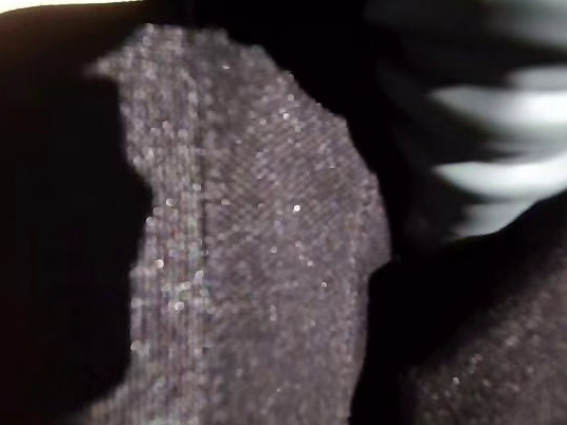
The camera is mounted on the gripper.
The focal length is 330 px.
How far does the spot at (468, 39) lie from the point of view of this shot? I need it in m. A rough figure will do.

0.05 m

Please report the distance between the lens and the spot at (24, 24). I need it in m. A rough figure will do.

0.06 m

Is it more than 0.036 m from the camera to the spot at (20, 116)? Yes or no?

yes

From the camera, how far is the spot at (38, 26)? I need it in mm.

57 mm

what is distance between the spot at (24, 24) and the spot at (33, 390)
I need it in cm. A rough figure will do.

6 cm

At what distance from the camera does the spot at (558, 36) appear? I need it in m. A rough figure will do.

0.04 m

